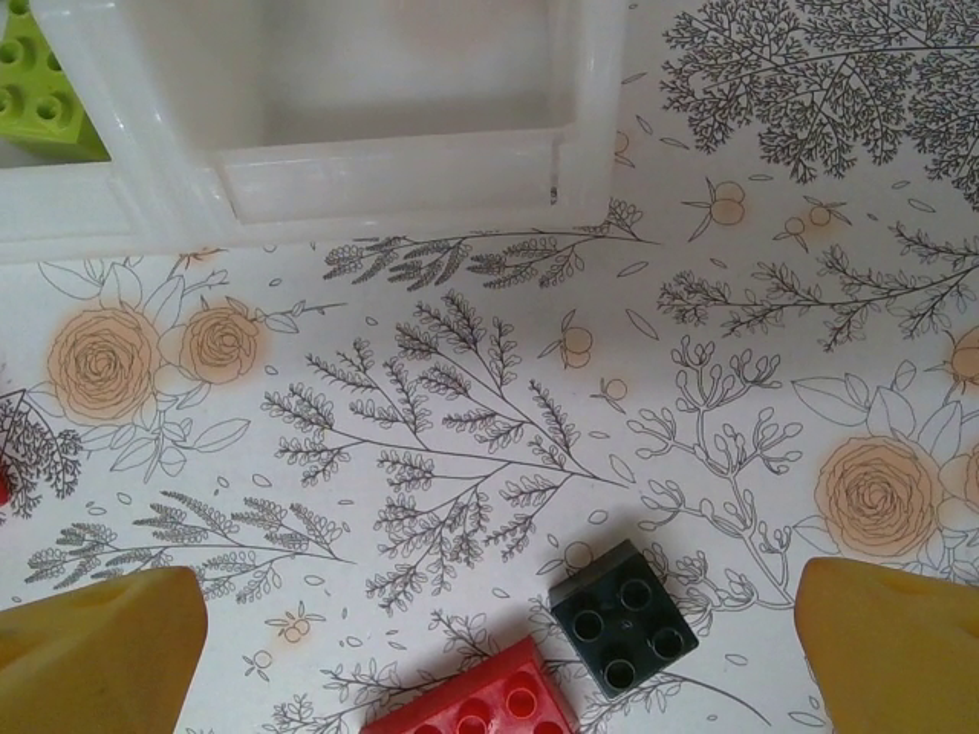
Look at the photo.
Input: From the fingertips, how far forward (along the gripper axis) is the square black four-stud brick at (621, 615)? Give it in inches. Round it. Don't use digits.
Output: Two inches.
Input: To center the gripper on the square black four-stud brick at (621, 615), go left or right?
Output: Right.
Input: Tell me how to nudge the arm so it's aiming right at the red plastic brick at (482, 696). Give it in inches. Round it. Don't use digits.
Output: Zero inches to the left, three inches down.
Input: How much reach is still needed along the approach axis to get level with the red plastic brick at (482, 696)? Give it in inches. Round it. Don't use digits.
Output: Two inches.
